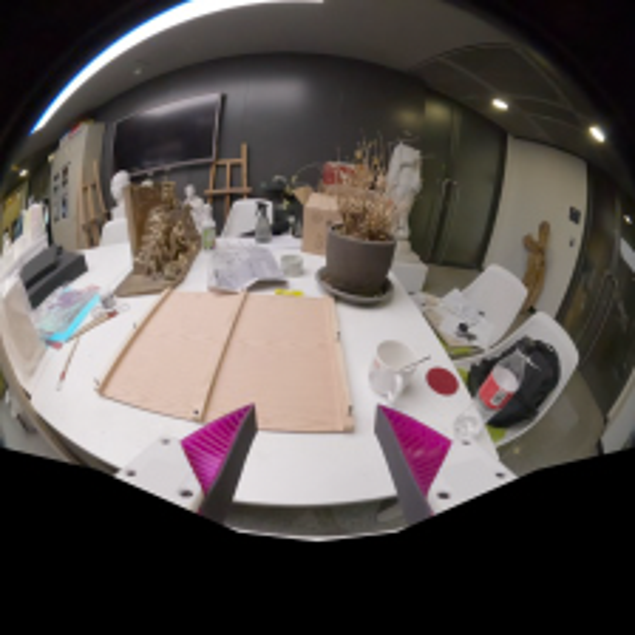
Distance of the potted plant at pixel (361, 250) from camera < 4ft? Write 1 for yes and 0 for no.
1
Range to the white table at pixel (313, 454)?
Approx. 1.2ft.
Depth reading at the surface at (265, 177)?
Approx. 7.6ft.
I want to know how far the surface at (134, 174) is from the camera.
Approx. 6.1ft.
Give an estimate of the distance between the potted plant at pixel (361, 250) and the white table at pixel (313, 454).
Approx. 1.8ft.
